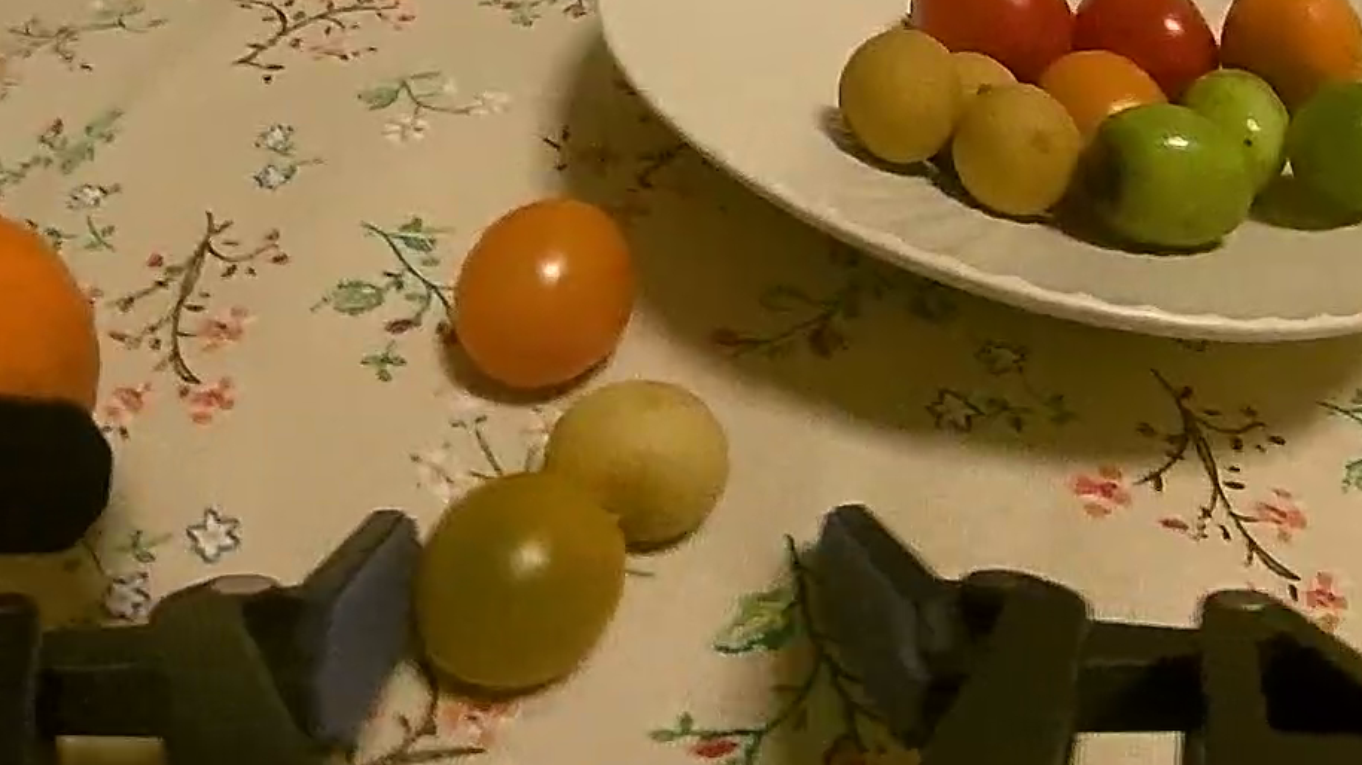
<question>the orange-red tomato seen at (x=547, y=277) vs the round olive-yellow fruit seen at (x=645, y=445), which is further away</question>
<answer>The orange-red tomato.</answer>
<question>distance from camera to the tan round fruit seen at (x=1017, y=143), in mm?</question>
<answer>Around 195 mm.</answer>
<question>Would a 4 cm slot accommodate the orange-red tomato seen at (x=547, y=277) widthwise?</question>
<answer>Yep.</answer>
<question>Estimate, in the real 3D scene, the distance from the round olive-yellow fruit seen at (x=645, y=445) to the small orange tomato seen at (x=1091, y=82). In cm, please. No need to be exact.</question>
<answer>Around 13 cm.</answer>
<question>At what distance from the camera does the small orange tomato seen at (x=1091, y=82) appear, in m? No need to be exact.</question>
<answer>Around 0.21 m.</answer>
